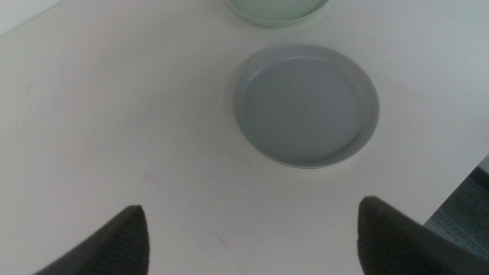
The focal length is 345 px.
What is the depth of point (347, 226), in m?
0.38
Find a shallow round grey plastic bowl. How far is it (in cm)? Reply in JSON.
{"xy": [306, 103], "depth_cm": 45.2}
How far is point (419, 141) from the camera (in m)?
0.42
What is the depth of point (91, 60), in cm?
51.3
